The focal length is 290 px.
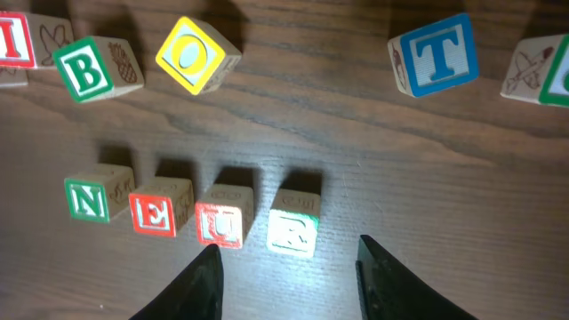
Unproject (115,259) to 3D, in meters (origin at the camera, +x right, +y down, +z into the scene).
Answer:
(-0.143, 0.086, 0.245)

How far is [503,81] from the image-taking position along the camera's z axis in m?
0.157

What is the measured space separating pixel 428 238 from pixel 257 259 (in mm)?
123

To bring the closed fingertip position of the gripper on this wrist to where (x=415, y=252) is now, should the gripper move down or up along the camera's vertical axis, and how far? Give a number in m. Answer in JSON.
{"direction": "down", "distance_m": 0.030}

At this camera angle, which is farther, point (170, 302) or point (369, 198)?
point (369, 198)

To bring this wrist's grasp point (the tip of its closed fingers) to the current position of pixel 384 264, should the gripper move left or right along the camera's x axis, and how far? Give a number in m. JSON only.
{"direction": "right", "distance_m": 0.026}

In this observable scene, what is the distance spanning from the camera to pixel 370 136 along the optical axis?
178 mm

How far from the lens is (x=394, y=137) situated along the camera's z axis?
0.578 ft

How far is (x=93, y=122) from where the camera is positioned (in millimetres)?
206

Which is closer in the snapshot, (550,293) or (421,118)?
(421,118)

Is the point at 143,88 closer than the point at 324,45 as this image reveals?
No

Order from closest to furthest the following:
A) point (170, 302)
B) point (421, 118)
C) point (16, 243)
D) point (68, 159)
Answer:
1. point (170, 302)
2. point (421, 118)
3. point (68, 159)
4. point (16, 243)

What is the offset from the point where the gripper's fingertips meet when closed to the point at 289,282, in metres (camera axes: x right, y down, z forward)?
(0.006, 0.061, 0.129)

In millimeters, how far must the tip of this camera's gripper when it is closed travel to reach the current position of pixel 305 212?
78

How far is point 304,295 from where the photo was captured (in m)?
0.226

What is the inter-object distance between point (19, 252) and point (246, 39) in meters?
0.284

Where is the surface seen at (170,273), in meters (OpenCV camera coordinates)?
(-0.093, 0.096, 0.240)

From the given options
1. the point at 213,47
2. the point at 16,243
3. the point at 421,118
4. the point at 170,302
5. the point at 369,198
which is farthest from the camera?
the point at 16,243

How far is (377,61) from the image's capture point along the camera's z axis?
16.4 cm

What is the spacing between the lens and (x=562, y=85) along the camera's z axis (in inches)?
5.04

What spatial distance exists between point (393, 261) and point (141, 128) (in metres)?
0.186

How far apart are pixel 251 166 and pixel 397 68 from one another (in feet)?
0.355

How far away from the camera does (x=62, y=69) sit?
164 mm

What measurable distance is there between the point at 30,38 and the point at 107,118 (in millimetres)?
60

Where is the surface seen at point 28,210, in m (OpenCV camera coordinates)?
(-0.216, 0.044, 0.243)

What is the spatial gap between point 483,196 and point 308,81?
131mm

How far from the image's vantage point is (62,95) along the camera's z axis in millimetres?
203
